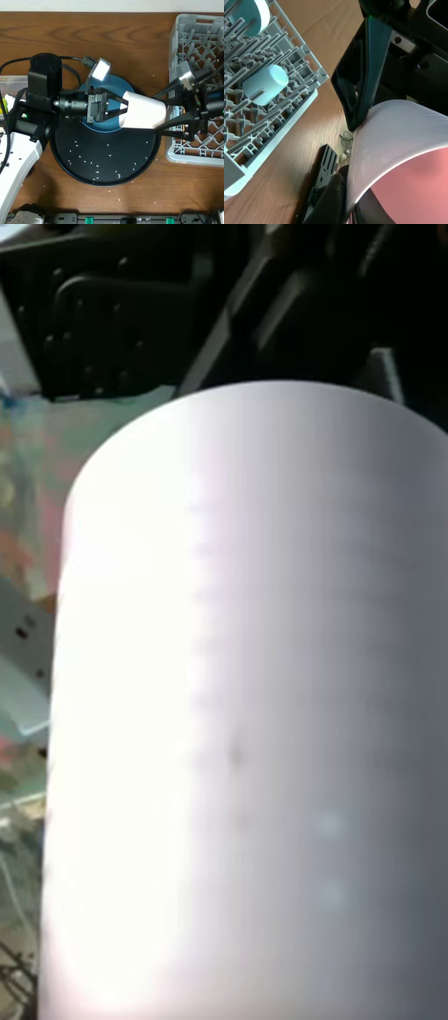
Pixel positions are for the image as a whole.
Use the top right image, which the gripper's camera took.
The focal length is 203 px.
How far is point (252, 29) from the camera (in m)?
0.519
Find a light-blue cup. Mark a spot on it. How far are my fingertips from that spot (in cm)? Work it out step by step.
Where the fingertips would meet: at (345, 183), depth ~ 9.5 cm
Light-blue cup: at (265, 84), depth ~ 44.3 cm
Ahead = object depth - fingertip depth = 44.3 - 9.5 = 34.8 cm
Right of the fingertips ~ -17.9 cm
Down from the fingertips ~ -9.5 cm
Distance = sqrt(ahead**2 + right**2 + down**2) = sqrt(34.8**2 + (-17.9)**2 + (-9.5)**2) = 40.3 cm
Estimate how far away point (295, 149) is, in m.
0.556
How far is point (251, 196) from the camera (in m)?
0.388
